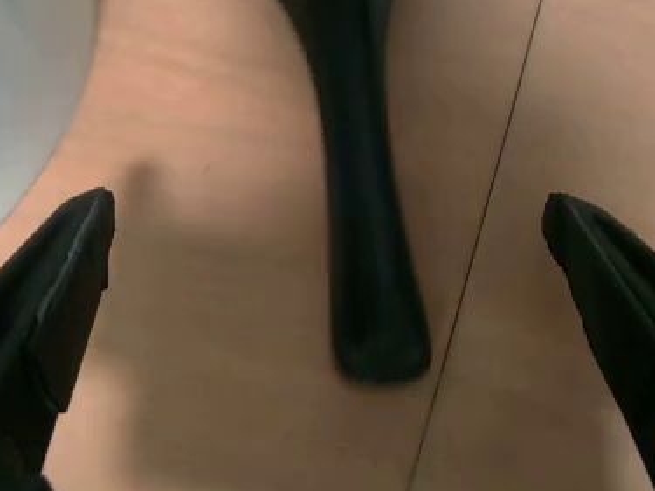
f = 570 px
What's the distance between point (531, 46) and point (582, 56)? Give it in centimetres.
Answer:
Around 1.2 cm, point to point.
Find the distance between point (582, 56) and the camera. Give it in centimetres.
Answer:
Somewhere near 14.3 cm.
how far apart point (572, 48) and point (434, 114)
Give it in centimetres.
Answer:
My estimate is 3.8 cm.
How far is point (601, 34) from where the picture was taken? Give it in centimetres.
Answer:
That's 14.4 cm.
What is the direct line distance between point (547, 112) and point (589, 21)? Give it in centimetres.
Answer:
Close to 2.6 cm.
